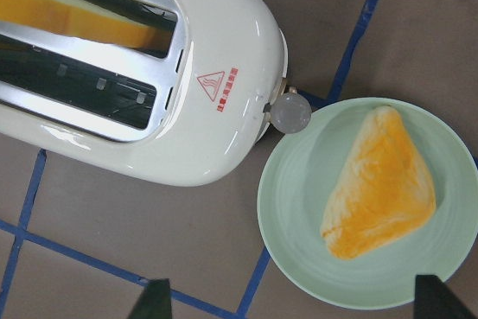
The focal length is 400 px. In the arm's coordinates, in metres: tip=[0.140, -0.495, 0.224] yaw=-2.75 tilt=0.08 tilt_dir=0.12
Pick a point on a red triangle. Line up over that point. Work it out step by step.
Red triangle: at (211, 81)
Spot straight below the gripper: (291, 180)
Gap right in the picture ≈ -0.042 m
Gap up in the picture ≈ 0.084 m
Picture right, in the arm's axes = (cos(yaw), sin(yaw)) = (cos(-2.75), sin(-2.75)) = (-0.924, -0.382)
Picture up, in the arm's axes = (-sin(yaw), cos(yaw)) = (0.382, -0.924)
Move = gap right × picture right + gap up × picture up = -0.042 × (-0.924, -0.382) + 0.084 × (0.382, -0.924) = (0.071, -0.062) m
New position = tip + move = (0.140, -0.495) + (0.071, -0.062) = (0.211, -0.557) m
Length of the move = √(0.071² + (-0.062)²) = 0.094 m
Lined up before the move (within 0.02 m)? 0.094 ≥ 0.02, so no
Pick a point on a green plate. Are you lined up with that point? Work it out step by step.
Green plate: at (303, 168)
Spot straight below the gripper: (291, 180)
Gap right in the picture ≈ 0.011 m
Gap up in the picture ≈ 0.011 m
Picture right, in the arm's axes = (cos(yaw), sin(yaw)) = (cos(-2.75), sin(-2.75)) = (-0.924, -0.382)
Picture up, in the arm's axes = (-sin(yaw), cos(yaw)) = (0.382, -0.924)
Move = gap right × picture right + gap up × picture up = 0.011 × (-0.924, -0.382) + 0.011 × (0.382, -0.924) = (-0.006, -0.014) m
New position = tip + move = (0.140, -0.495) + (-0.006, -0.014) = (0.134, -0.509) m
Length of the move = √((-0.006)² + (-0.014)²) = 0.015 m
Lined up (within 0.02 m)? 0.015 < 0.02, so yes
